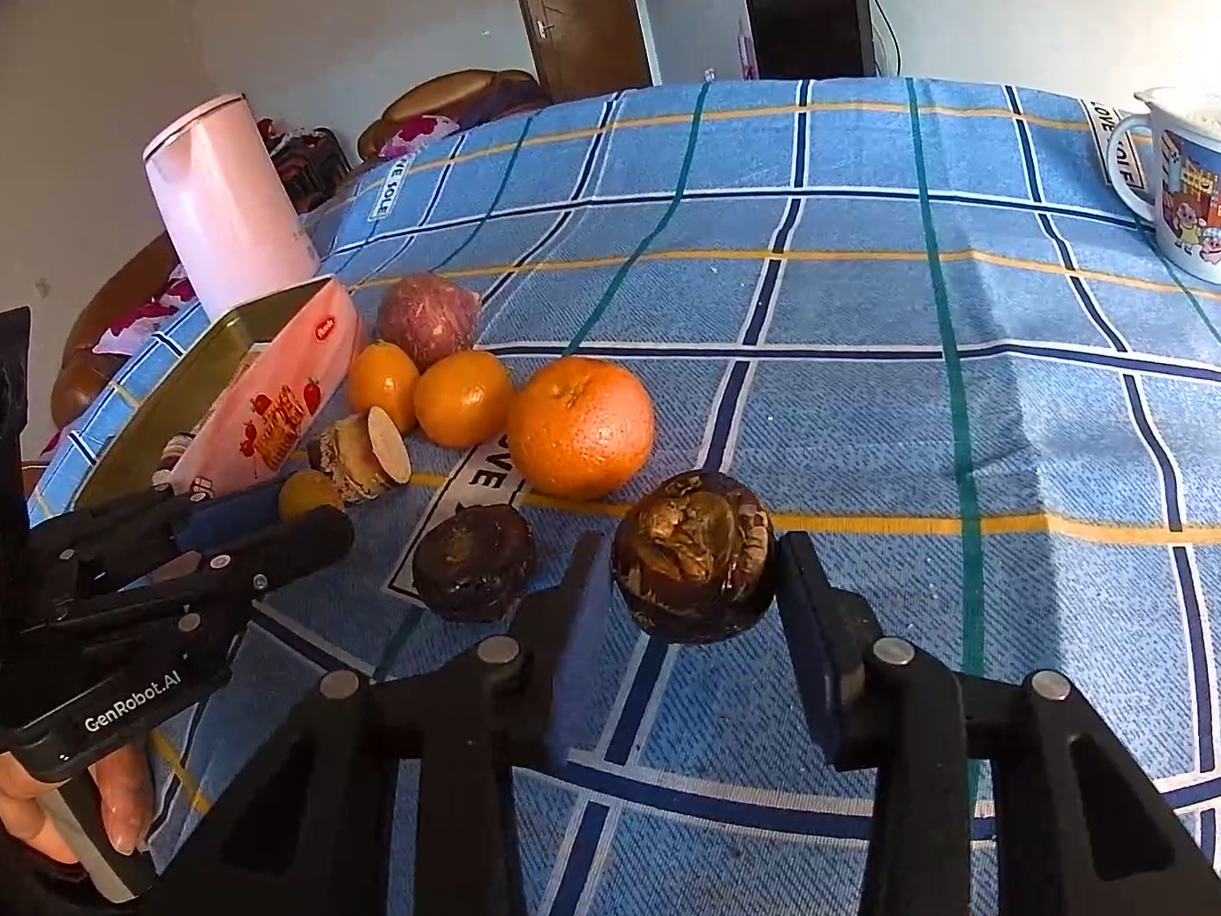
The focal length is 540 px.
A curtain drawn across the picture starting from the left side would cover which first, the dark brown round fruit near (695, 548) or the small orange near (464, 393)?
A) the small orange
B) the dark brown round fruit
A)

Cutting a taut straight cable from the camera to each object, which object, the small orange near (464, 393) or the dark brown round fruit near (695, 548), gets the shorter cable?
A) the dark brown round fruit
B) the small orange
A)

Would the small orange near (464, 393) need a longer hook than the dark brown round fruit near (695, 548) to pull it in to the camera?
A) yes
B) no
A)

If a sideways scanning beam hits the small orange near (464, 393) after the dark brown round fruit near (695, 548), is it travelling toward the left or right?
A) left
B) right
A)

